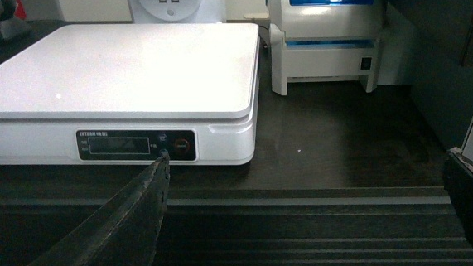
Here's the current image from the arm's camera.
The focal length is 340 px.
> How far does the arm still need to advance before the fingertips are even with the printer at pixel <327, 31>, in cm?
The approach-axis offset between the TCP and the printer at pixel <327, 31> is 40.0 cm.
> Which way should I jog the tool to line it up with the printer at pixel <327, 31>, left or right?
From the hand's current position, the printer at pixel <327, 31> is to the right.
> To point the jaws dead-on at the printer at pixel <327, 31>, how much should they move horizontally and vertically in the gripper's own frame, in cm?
Aligning the claw with the printer at pixel <327, 31> in the end effector's frame takes 7.0 cm right and 10.2 cm down.
